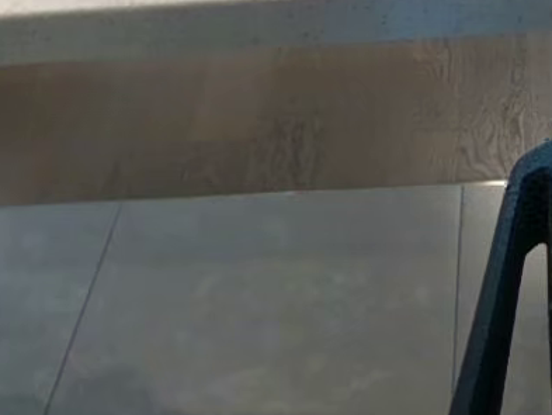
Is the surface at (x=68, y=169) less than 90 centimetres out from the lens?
no
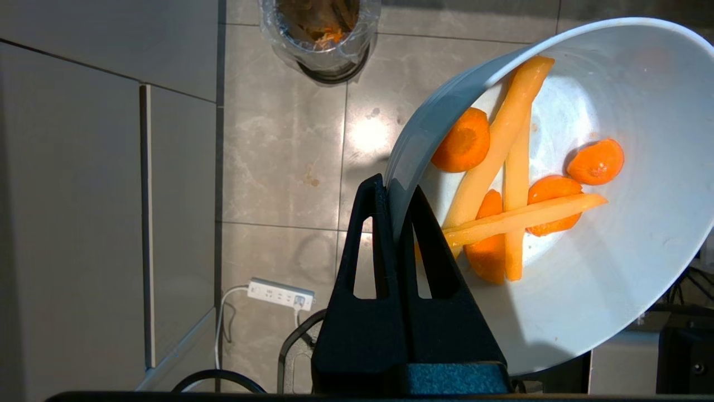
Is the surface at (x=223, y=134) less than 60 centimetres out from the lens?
no
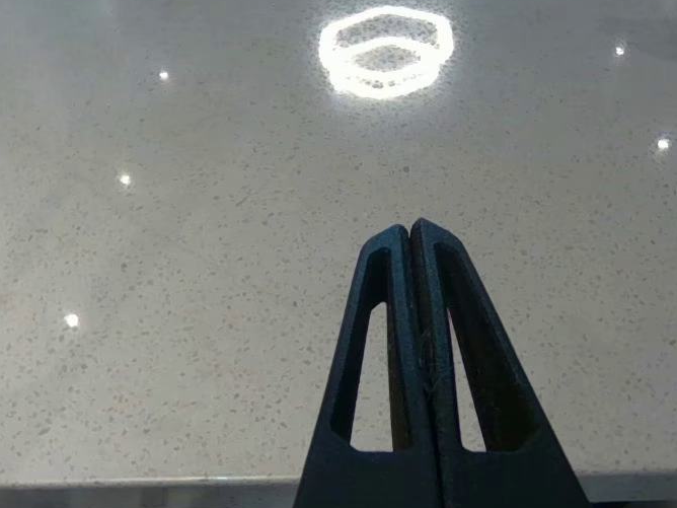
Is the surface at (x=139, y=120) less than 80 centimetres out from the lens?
yes
